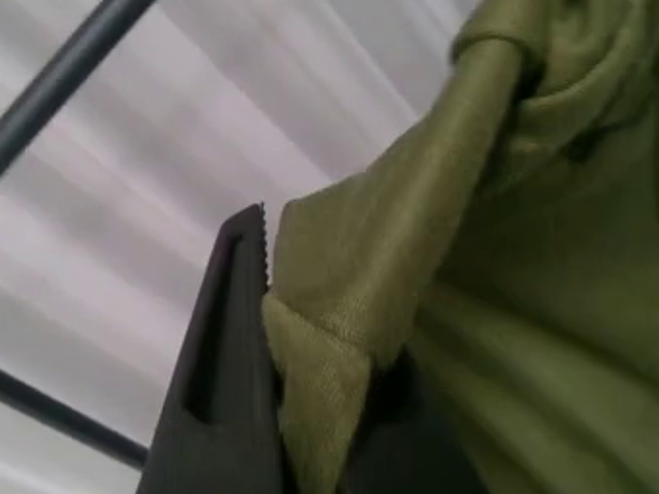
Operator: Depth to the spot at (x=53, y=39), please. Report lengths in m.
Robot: 0.857 m
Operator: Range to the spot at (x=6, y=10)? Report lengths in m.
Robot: 0.806 m
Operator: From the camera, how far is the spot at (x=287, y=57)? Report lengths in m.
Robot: 1.096 m
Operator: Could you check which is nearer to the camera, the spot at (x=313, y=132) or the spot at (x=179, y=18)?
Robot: The spot at (x=179, y=18)
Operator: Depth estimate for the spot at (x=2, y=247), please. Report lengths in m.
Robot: 0.972 m
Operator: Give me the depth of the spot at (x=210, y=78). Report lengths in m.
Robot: 1.040 m
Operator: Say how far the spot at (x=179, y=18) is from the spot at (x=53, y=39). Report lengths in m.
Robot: 0.207 m
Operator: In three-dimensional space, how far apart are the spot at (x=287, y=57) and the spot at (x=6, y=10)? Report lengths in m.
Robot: 0.471 m
